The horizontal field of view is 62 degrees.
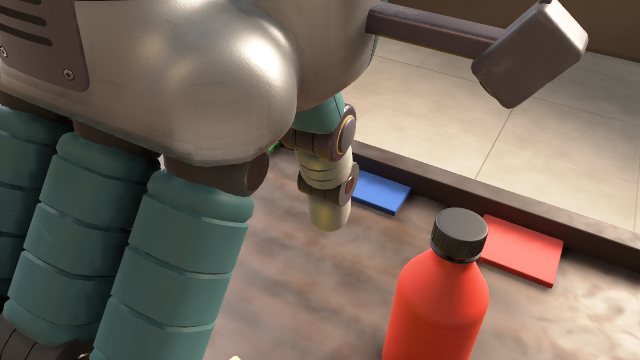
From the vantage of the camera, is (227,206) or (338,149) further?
(338,149)

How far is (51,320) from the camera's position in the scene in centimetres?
15.9

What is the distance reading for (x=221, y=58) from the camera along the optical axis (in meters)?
0.127

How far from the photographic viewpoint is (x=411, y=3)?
3.853 meters

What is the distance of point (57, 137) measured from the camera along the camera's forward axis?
0.178m

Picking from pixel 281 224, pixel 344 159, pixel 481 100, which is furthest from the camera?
pixel 481 100

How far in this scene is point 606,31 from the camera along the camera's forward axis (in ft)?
10.971

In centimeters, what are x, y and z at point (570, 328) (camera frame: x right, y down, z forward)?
(23.6, 14.0, 50.0)

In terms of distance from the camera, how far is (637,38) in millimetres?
3282

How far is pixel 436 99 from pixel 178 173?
2713 millimetres

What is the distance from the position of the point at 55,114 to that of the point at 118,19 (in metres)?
0.067

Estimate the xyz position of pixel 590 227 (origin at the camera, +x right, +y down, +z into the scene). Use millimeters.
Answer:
(293, 52, 577)

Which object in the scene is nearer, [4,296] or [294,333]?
[4,296]

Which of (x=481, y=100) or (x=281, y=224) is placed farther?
(x=481, y=100)

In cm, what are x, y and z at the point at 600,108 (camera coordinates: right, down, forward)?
(147.0, -37.5, 278.8)

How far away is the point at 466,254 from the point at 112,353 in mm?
258

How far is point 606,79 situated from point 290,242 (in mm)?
3118

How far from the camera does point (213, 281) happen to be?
15.2cm

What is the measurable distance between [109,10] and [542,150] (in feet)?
8.249

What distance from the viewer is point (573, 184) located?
219.9 cm

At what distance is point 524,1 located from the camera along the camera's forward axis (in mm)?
3485

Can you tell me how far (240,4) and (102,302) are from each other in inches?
3.98

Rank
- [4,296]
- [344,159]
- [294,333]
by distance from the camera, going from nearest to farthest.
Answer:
[4,296]
[344,159]
[294,333]
